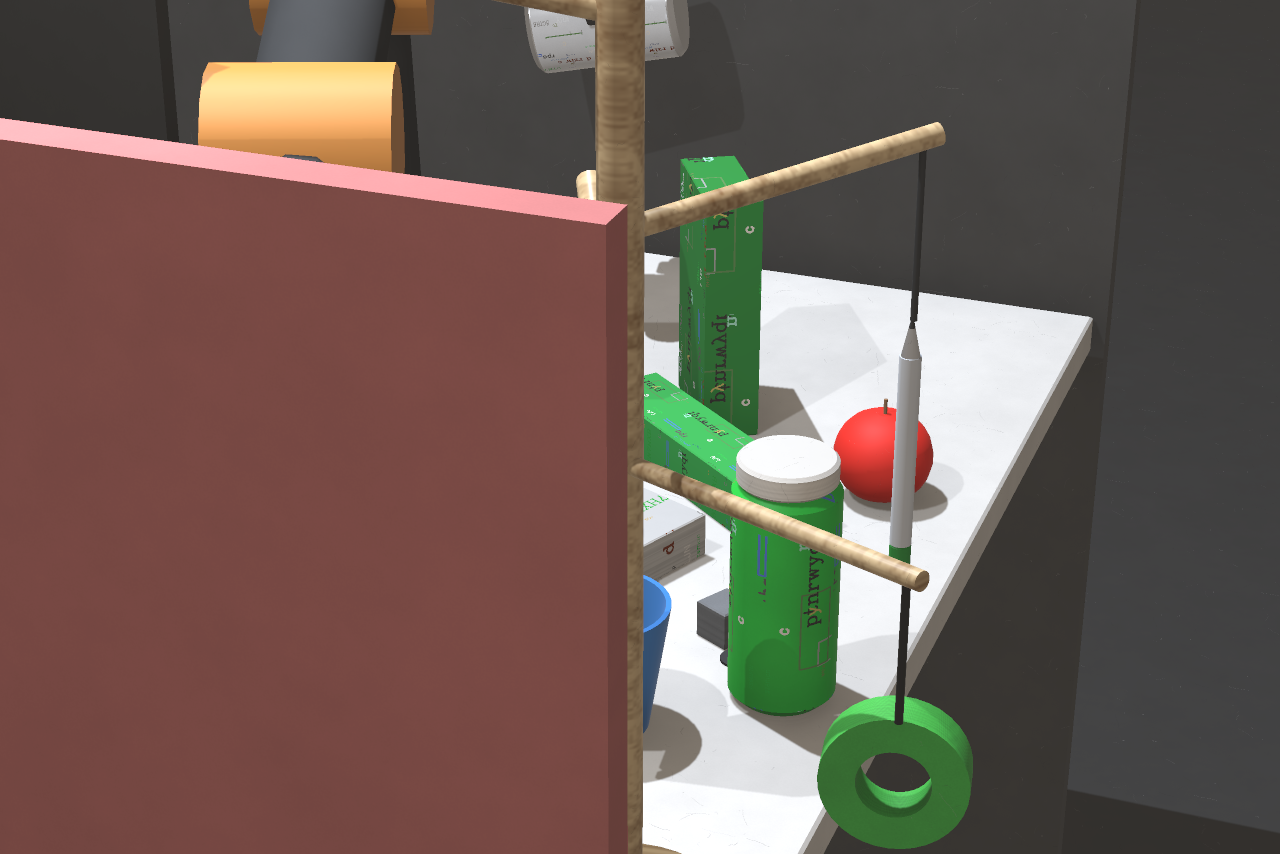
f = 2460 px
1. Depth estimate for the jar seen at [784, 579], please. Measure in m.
1.34 meters.
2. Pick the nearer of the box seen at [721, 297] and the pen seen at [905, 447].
The pen.
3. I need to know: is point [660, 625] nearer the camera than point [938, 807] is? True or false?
False.
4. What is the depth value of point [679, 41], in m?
1.79 meters.
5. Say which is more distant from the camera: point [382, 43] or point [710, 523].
Point [710, 523].
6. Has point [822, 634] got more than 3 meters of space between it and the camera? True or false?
False.
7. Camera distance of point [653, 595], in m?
1.36 meters.
